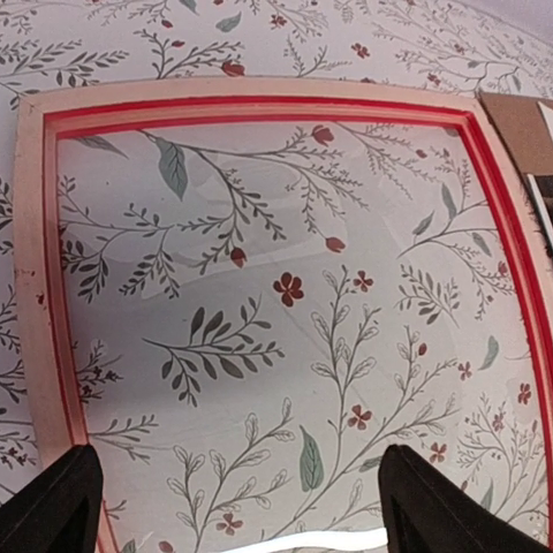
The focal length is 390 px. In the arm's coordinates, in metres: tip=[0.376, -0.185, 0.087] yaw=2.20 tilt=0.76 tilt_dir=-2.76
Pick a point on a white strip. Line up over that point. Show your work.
White strip: pixel (375, 538)
Spot straight below the gripper: (199, 431)
Offset right in the image ≈ 0.096 m
Offset up in the image ≈ -0.071 m
Image right, in the arm's axes = (cos(yaw), sin(yaw)) = (cos(2.20), sin(2.20)) = (-0.589, 0.808)
Image up, in the arm's axes = (-sin(yaw), cos(yaw)) = (-0.808, -0.589)
Move = offset right × image right + offset up × image up = 0.096 × (-0.589, 0.808) + (-0.071) × (-0.808, -0.589) = (0.001, 0.119) m
Goal = tip + move = (0.376, -0.185) + (0.001, 0.119) = (0.377, -0.066) m
Length of the move = √(0.001² + 0.119²) = 0.119 m
Lined up already (within 0.02 m)? 0.119 ≥ 0.02, so no
